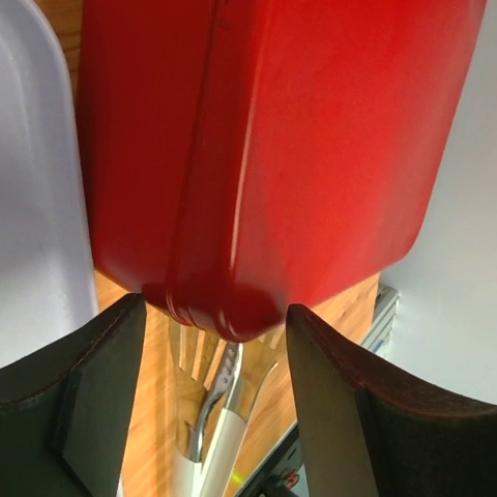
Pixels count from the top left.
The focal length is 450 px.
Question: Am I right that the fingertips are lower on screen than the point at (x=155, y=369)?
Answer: No.

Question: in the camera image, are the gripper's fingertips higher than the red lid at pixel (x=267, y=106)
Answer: No.

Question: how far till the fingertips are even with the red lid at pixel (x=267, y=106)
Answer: 1.9 centimeters more.

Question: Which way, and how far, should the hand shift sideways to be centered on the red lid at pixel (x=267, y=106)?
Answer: 1.3 centimeters right, roughly.

